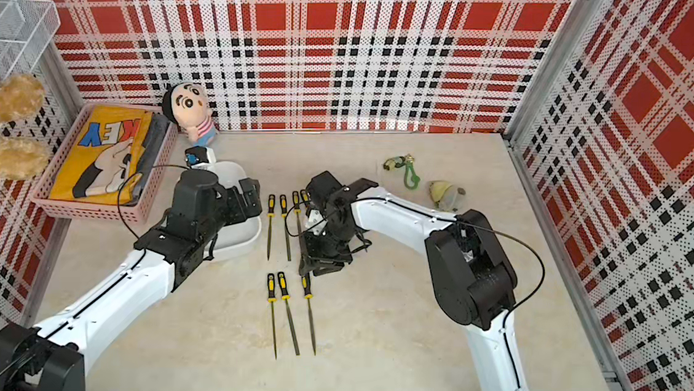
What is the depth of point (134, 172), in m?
1.054
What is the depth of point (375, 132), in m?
1.275
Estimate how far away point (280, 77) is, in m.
1.166
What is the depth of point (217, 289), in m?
0.961
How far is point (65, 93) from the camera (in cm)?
112.9
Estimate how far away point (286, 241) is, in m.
1.026
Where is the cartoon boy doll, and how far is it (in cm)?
(184, 104), 110.4 cm
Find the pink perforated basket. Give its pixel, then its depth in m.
(99, 161), 1.086 m
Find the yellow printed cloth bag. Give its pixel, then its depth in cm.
(106, 157), 109.1 cm
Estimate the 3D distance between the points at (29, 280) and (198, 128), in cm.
52.0
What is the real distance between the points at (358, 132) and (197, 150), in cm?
64.0
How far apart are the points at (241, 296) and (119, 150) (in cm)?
46.6
